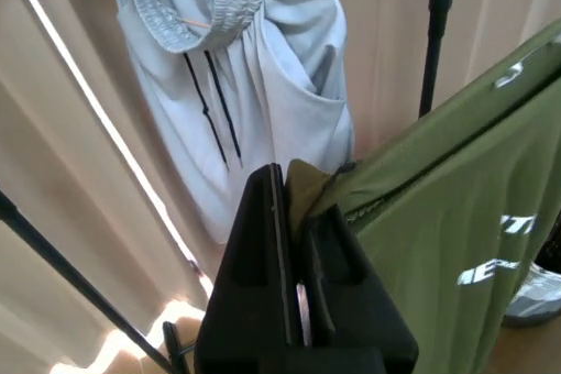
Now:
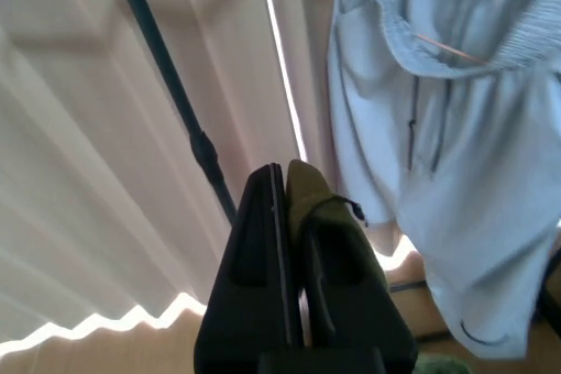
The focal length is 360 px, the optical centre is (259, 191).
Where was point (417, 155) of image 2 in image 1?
[224, 144]
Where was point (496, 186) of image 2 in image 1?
[277, 151]
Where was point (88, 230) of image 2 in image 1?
out of view
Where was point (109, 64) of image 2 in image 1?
out of view
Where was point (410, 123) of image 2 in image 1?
[205, 111]
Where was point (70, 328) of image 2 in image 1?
out of view
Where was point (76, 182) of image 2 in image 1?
out of view
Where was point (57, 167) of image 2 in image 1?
out of view
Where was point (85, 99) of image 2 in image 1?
out of view
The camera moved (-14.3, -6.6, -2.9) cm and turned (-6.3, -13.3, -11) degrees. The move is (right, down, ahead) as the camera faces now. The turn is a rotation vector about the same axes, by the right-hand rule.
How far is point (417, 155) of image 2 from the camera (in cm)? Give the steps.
Same point in image 1: (224, 144)
Lens distortion: small
Corrected for the turn = (224, 144) rotated by (6.3, 13.3, 11) degrees = (322, 105)
Shift in x = 322 - 417 = -95 px
Pixels from centre = 322 - 259 = 63 px
Depth = (focal length * move right - pixels from centre * move ahead) / shift = (360 * (-14.3) - 63 * (-2.9)) / (-95) = (-5148 - (-182.7)) / (-95) = -4965.3 / (-95) = 52.3 cm
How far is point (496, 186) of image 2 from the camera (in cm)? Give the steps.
Same point in image 1: (277, 151)
Lens distortion: small
Corrected for the turn = (277, 151) rotated by (6.3, 13.3, 11) degrees = (376, 121)
Shift in x = 376 - 496 = -120 px
Pixels from centre = 376 - 259 = 117 px
Depth = (focal length * move right - pixels from centre * move ahead) / shift = (360 * (-14.3) - 117 * (-2.9)) / (-120) = (-5148 - (-339.3)) / (-120) = -4808.7 / (-120) = 40.1 cm
